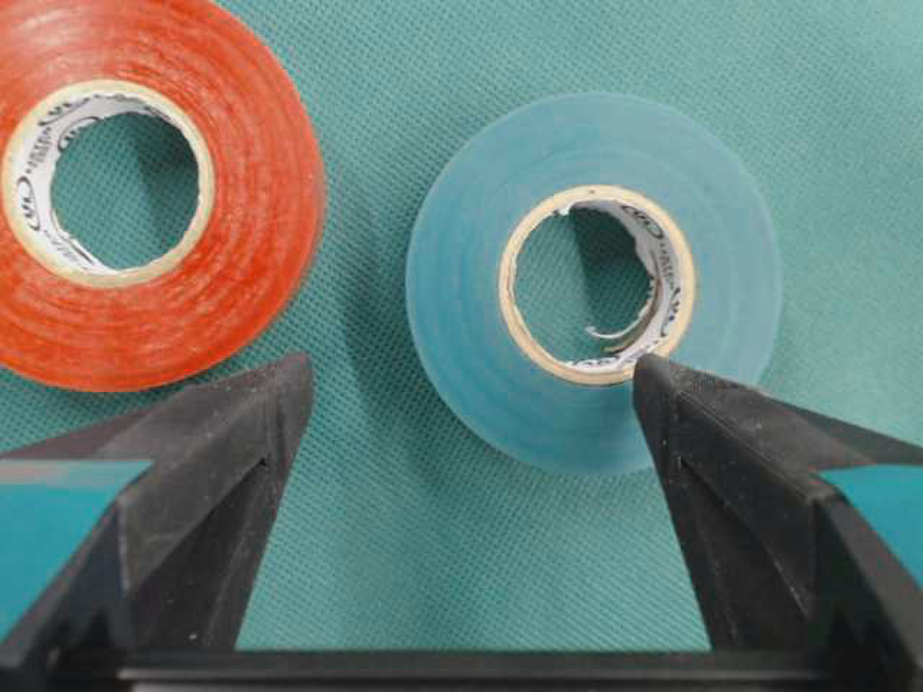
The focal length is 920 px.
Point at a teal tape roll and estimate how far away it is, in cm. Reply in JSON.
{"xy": [626, 157], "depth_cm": 17.0}
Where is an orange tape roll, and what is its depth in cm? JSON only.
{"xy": [88, 325], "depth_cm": 16.3}
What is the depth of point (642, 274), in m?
0.188
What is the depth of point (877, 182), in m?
0.191
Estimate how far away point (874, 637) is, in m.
0.084
